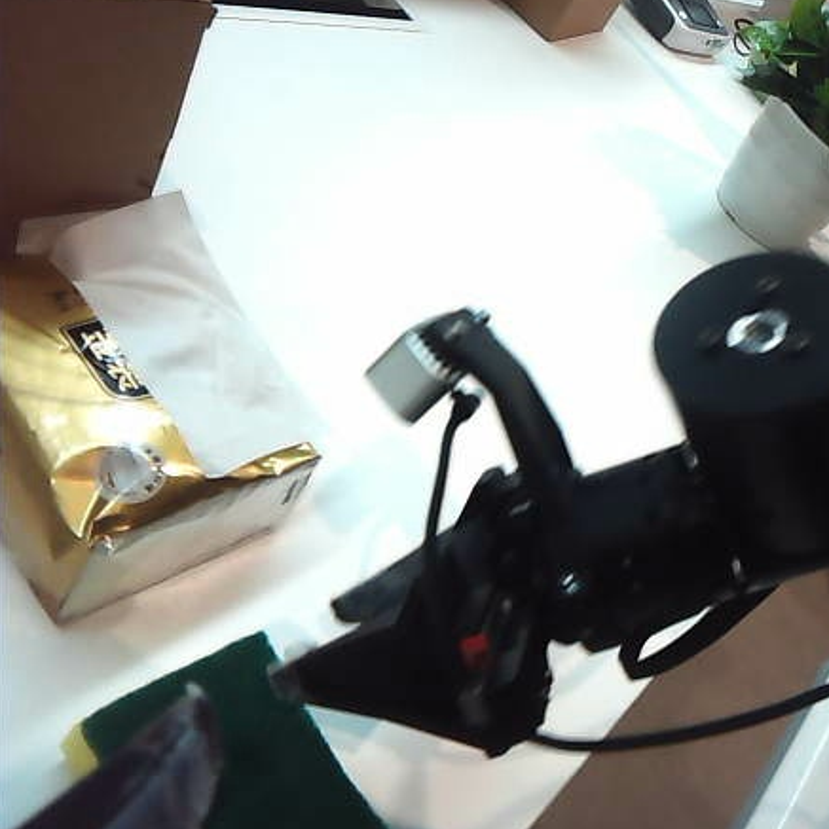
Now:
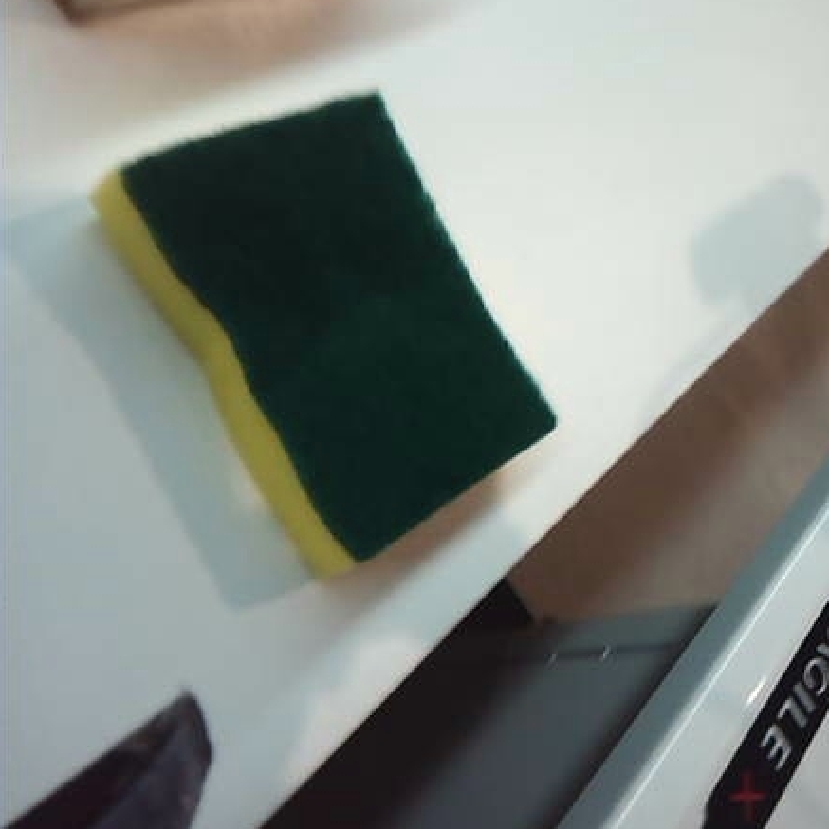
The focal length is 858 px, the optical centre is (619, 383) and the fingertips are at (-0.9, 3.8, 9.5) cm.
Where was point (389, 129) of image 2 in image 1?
[269, 654]
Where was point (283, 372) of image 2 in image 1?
out of view
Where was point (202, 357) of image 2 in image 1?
out of view
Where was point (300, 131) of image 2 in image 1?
[204, 670]
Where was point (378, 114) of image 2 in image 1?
[262, 645]
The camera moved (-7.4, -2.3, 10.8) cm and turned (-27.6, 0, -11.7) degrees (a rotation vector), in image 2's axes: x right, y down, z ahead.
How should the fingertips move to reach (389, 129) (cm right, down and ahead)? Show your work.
Match in image 1: (269, 654)
Lens distortion: small
With the camera's turn undone = (269, 654) rotated by (27.6, 0, 11.7) degrees = (269, 158)
Disparity in x = 269 - 389 = -120 px
Pixels from centre = 269 - 619 = -350 px
Depth = (focal length × move right - pixels from centre × move ahead) / disparity = (858 × (-7.4) - (-350) × 10.8) / (-120) = (-6349.2 - (-3780)) / (-120) = -2569.2 / (-120) = 21.4 cm
Right of the camera = (x - centre x) × depth / focal length = (389 - 619) × 21.4 / 858 = -5.7 cm
Down from the camera = (y - centre y) × depth / focal length = (129 - 383) × 21.4 / 858 = -6.3 cm
From the fingertips = (right, down, depth) - fingertips = (-5.7, -6.3, 21.4) - (-0.9, 3.8, 9.5) = (-4.8, -10.1, 11.9) cm
If I closed now, would that point be between the fingertips? no
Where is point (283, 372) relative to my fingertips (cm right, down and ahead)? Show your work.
Match in image 1: out of view, so can't triangulate
Estimated depth ≈ 19.4 cm
Right of the camera = (x - centre x) × depth / focal length = (283 - 619) × 19.4 / 858 = -7.6 cm
Down from the camera = (y - centre y) × depth / focal length = (372 - 383) × 19.4 / 858 = -0.2 cm
From the fingertips = (right, down, depth) - fingertips = (-7.6, -0.2, 19.4) - (-0.9, 3.8, 9.5) = (-6.7, -4.0, 9.9) cm
If I closed now, would that point be between the fingertips? no
